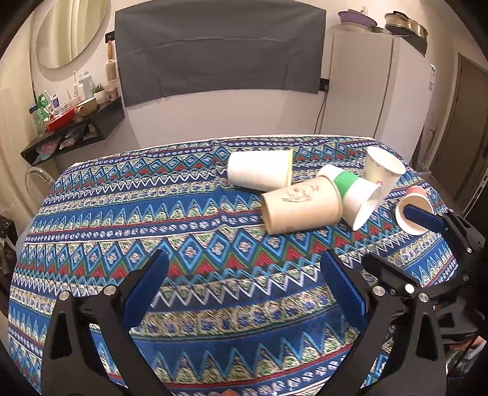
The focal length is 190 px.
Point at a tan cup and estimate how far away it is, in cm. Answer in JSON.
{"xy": [309, 204], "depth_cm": 20.1}
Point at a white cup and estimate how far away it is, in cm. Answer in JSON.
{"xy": [263, 171], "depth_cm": 25.3}
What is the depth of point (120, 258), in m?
0.19
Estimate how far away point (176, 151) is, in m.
0.39
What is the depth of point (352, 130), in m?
0.88
